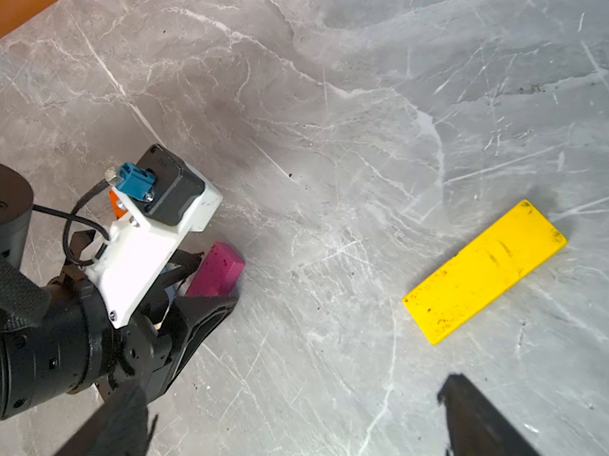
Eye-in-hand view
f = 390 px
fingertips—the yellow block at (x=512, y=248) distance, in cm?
Close to 17.0 cm.
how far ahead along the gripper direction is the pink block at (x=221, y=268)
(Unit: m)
Approximately 0.188 m.
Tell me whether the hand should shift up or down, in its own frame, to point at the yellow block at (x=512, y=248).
You'd move down.
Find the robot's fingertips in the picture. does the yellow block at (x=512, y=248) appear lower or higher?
The yellow block at (x=512, y=248) is higher in the picture.
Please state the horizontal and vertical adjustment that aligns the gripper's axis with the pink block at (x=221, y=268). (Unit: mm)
Shift 63 mm to the left and 114 mm down.
